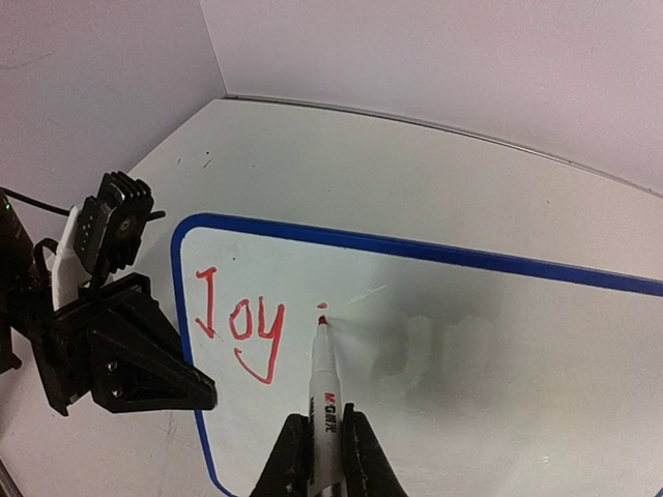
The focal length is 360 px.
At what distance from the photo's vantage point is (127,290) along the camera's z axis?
0.206 m

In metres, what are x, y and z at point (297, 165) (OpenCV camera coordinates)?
(-0.037, -0.121, 0.496)

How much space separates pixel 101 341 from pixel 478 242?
0.359m

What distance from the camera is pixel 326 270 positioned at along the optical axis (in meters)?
0.134

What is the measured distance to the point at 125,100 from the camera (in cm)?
52.6

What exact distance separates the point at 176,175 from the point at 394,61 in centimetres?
39.0

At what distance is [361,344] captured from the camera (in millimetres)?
140

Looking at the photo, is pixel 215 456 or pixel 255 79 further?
pixel 255 79

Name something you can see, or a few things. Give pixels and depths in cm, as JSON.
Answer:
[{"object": "marker", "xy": [325, 388], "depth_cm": 9.5}, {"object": "whiteboard", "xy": [487, 352], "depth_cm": 12.5}]

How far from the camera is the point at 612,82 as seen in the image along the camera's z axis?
337mm

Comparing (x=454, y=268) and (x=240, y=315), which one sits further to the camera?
(x=240, y=315)

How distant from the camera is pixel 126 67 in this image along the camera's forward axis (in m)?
0.499

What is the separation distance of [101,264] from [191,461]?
0.659 feet

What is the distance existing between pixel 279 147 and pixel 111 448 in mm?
460

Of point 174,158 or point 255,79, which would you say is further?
point 255,79

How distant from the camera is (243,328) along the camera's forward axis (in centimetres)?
15.6

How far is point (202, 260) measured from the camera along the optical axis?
5.90 inches

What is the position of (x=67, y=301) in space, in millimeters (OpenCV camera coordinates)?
(-151, 30, 172)
